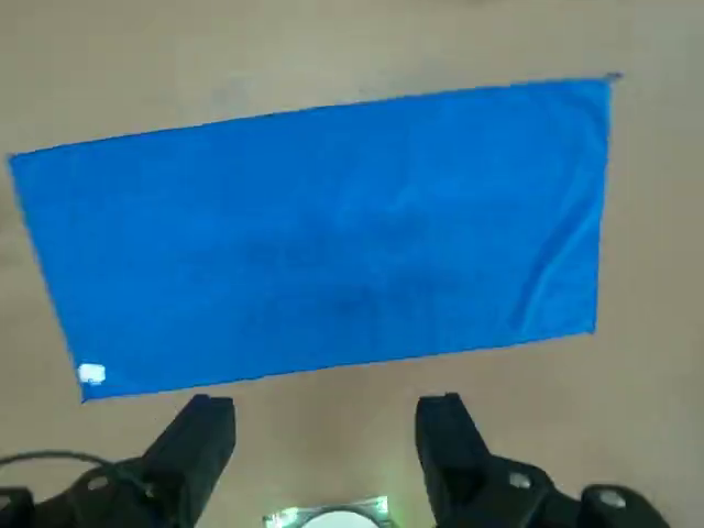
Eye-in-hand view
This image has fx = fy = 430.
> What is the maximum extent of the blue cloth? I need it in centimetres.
74.0 centimeters
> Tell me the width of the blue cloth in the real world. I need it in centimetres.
34.1 centimeters
